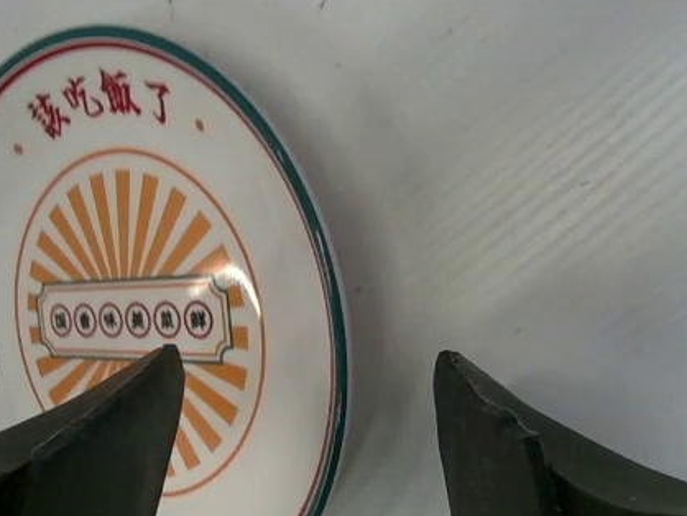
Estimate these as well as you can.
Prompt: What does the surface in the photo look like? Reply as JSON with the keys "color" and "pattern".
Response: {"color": "whitish grey", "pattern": "faint streaks"}

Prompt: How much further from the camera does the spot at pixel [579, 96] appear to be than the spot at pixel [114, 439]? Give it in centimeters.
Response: It's 5.0 centimetres farther away.

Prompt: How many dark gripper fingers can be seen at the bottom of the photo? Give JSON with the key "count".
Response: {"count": 2}

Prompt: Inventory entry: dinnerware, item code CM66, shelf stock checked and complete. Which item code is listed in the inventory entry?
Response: CM66

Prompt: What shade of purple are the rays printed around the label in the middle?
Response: They're orange, not purple.

